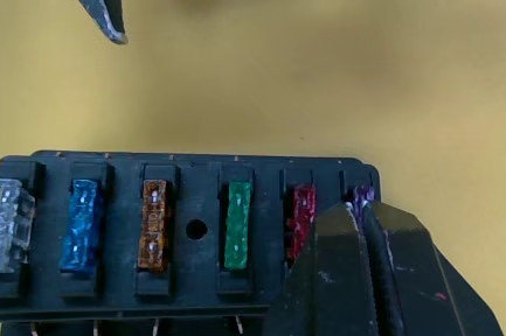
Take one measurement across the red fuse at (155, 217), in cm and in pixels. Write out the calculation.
Real size ≈ 2.1 cm
Edge pixels: (152, 271), (158, 180)
Size in pixels = √((158 − 152)² + (271 − 180)²) = 91 px
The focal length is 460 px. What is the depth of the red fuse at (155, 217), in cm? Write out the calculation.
Distance = focal length × real size ÷ size in pixels = 460 × 2.1 ÷ 91 = 10.6 cm
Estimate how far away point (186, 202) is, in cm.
11.4
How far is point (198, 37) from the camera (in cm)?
15.1
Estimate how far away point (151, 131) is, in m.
0.140
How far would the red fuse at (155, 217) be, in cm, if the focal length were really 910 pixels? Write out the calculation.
Distance = focal length × real size ÷ size in pixels = 910 × 2.1 ÷ 91 = 21.0 cm
